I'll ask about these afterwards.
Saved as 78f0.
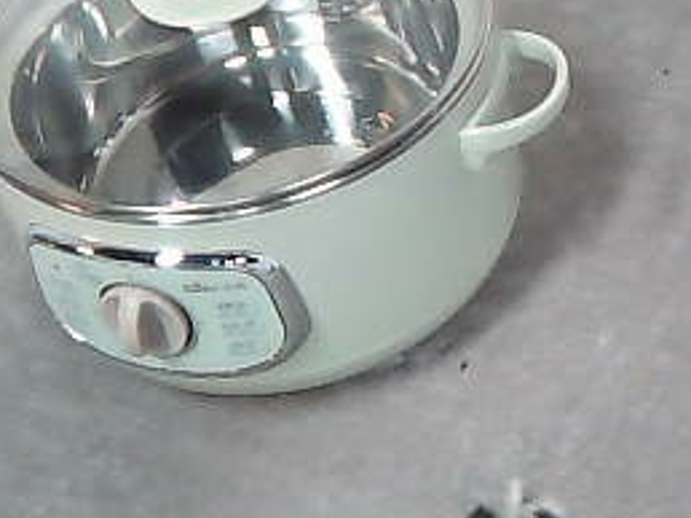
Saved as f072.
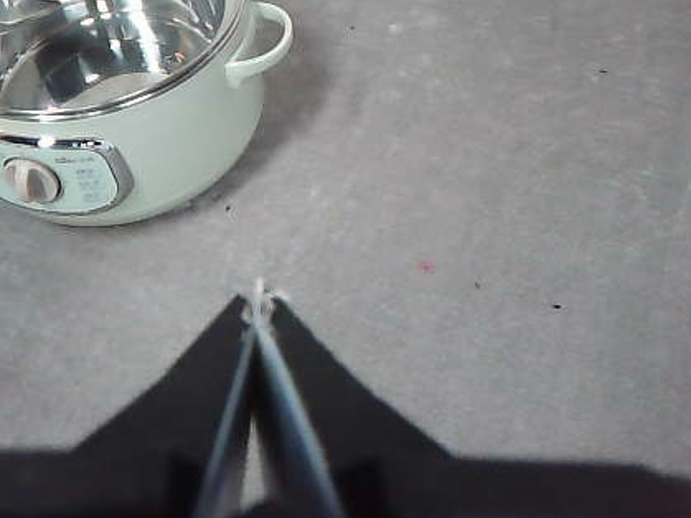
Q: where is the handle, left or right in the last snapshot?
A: left
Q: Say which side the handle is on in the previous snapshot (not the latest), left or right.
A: right
